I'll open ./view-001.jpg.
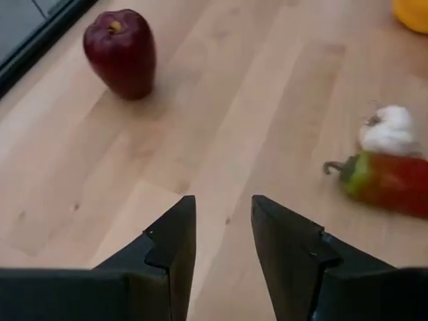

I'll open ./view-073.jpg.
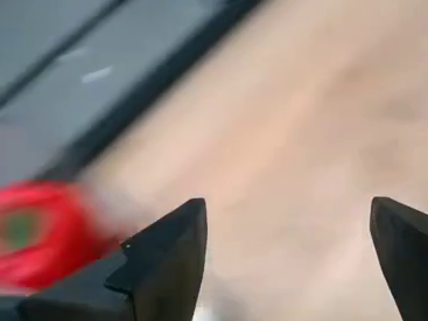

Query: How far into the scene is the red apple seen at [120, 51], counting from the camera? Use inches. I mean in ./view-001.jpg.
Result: 10.2 inches
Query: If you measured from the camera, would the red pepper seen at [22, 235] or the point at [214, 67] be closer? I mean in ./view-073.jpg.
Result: the red pepper seen at [22, 235]
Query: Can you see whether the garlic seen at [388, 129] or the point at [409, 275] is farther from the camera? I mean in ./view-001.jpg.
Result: the garlic seen at [388, 129]
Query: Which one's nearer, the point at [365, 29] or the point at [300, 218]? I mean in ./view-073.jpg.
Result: the point at [300, 218]
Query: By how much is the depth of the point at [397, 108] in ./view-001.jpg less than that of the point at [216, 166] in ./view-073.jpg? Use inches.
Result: 2.7 inches
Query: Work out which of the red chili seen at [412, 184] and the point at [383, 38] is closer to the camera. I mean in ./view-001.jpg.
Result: the red chili seen at [412, 184]
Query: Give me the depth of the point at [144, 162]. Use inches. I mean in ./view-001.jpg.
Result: 11.0 inches
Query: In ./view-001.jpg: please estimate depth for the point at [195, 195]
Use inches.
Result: 10.4 inches
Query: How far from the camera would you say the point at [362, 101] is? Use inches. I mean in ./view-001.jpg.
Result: 12.3 inches
